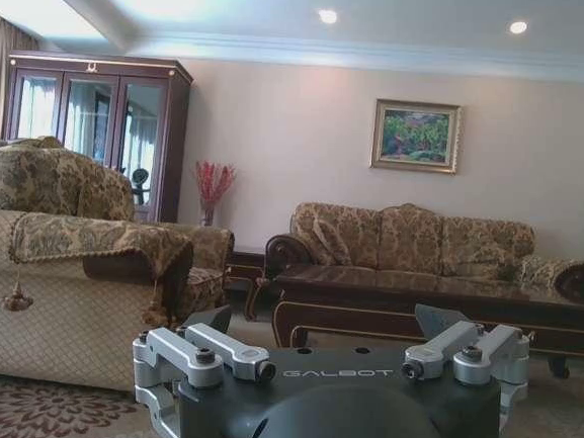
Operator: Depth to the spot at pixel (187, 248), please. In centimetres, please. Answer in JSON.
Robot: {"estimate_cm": 156.7}
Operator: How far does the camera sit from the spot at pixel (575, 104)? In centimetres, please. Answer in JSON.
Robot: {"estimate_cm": 361.0}
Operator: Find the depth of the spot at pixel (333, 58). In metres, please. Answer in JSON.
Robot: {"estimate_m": 3.830}
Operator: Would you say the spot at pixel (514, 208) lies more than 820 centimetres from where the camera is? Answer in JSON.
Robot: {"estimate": false}
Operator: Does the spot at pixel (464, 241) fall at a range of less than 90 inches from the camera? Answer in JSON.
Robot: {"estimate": false}
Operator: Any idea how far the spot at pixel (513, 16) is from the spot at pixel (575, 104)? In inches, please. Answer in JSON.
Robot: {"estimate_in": 45.5}
